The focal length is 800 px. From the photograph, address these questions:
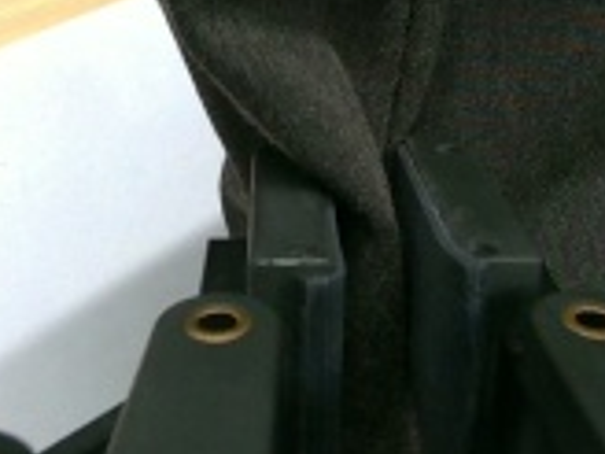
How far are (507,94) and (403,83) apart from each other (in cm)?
2.6

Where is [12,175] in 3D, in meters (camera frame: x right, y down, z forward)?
(-0.100, -0.018, 0.275)

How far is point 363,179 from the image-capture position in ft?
0.32

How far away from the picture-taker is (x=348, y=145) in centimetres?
9.6

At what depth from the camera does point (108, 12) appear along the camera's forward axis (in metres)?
0.32

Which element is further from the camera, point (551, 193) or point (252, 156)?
point (551, 193)

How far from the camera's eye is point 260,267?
0.08m

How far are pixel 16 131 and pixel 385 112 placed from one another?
0.20 meters

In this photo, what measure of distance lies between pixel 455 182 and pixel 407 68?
0.090 feet

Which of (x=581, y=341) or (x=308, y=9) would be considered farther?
(x=308, y=9)

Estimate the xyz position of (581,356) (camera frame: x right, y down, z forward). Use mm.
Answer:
(23, 11, 69)

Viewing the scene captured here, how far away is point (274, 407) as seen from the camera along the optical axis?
0.207 ft

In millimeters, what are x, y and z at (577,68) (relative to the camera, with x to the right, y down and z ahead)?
(47, -27, 135)

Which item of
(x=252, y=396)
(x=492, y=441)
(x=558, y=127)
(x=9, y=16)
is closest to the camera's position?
(x=252, y=396)

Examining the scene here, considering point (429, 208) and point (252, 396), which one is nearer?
point (252, 396)

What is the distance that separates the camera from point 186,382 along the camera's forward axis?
6.6cm

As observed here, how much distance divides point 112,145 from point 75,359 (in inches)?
3.18

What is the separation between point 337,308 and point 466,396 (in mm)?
16

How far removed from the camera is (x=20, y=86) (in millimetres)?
294

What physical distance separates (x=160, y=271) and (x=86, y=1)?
145 millimetres

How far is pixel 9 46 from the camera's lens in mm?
302

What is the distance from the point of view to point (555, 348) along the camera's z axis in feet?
0.23

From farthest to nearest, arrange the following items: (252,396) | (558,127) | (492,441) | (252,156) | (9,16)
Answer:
(9,16)
(558,127)
(252,156)
(492,441)
(252,396)
